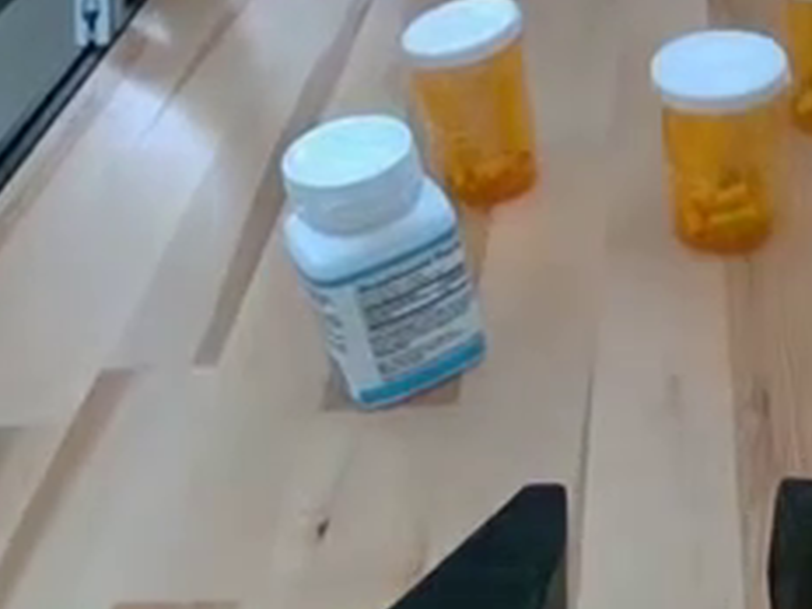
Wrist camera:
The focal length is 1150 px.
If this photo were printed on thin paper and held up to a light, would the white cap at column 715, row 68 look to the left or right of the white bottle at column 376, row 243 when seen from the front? right
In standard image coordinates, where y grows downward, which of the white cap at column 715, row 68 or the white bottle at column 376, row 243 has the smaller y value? the white cap
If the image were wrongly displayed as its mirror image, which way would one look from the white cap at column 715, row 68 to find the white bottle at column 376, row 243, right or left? right
